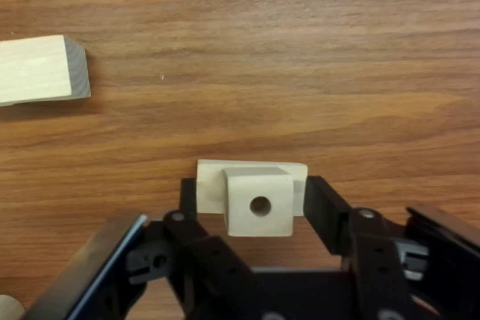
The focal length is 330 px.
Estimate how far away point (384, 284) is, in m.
0.081
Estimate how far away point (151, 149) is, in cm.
19.7
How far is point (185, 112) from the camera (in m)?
0.194
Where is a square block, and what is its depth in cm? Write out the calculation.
Position in the image: (258, 217)
Edges: (227, 202), (293, 201)
Span in pixels = √((293 - 227)² + (202 - 201)²) = 66 px
Physical span ≈ 3.3 cm
Distance from the camera = focal length × physical span / span in pixels = 330 × 3.3 / 66 = 16.5 cm
